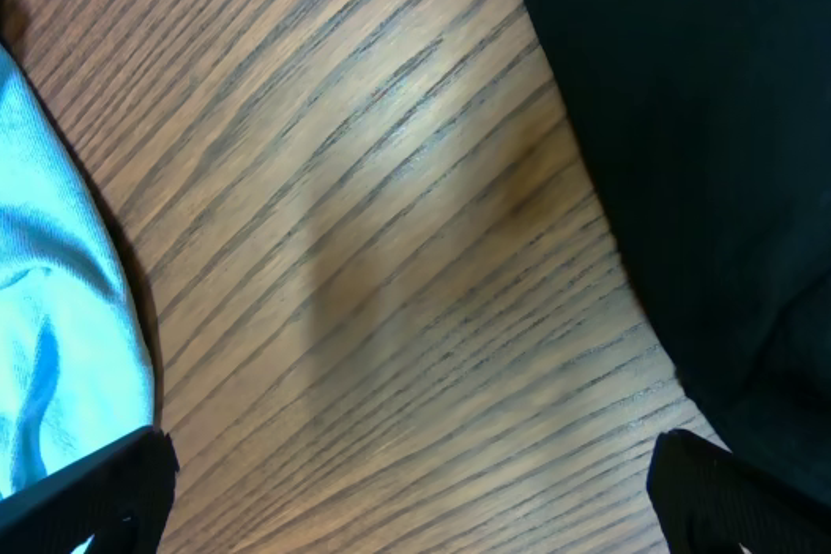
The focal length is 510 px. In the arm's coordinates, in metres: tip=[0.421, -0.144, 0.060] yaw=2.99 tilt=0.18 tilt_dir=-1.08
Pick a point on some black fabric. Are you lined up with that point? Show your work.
Black fabric: at (740, 87)
Going straight down, the gripper lands at: (435, 320)
Gap right in the image ≈ 0.076 m
Gap up in the image ≈ 0.068 m
Image right, in the arm's axes = (cos(yaw), sin(yaw)) = (cos(2.99), sin(2.99)) = (-0.989, 0.151)
Image up, in the arm's axes = (-sin(yaw), cos(yaw)) = (-0.151, -0.989)
Move = gap right · image right + gap up · image up = 0.076 · (-0.989, 0.151) + 0.068 · (-0.151, -0.989) = (-0.085, -0.056) m
Target = tip + move = (0.421, -0.144) + (-0.085, -0.056) = (0.336, -0.200) m
Length of the move = √((-0.085)² + (-0.056)²) = 0.102 m
Lined up (within 0.02 m)? 0.102 ≥ 0.02, so no
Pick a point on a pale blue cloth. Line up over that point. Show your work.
Pale blue cloth: at (32, 390)
Going straight down, the gripper lands at: (435, 320)
Gap right in the image ≈ -0.147 m
Gap up in the image ≈ -0.036 m
Image right, in the arm's axes = (cos(yaw), sin(yaw)) = (cos(2.99), sin(2.99)) = (-0.989, 0.151)
Image up, in the arm's axes = (-sin(yaw), cos(yaw)) = (-0.151, -0.989)
Move = gap right · image right + gap up · image up = -0.147 · (-0.989, 0.151) + (-0.036) · (-0.151, -0.989) = (0.151, 0.013) m
Target = tip + move = (0.421, -0.144) + (0.151, 0.013) = (0.572, -0.131) m
Length of the move = √(0.151² + 0.013²) = 0.152 m
Lined up to begin with (within 0.02 m)? 0.152 ≥ 0.02, so no
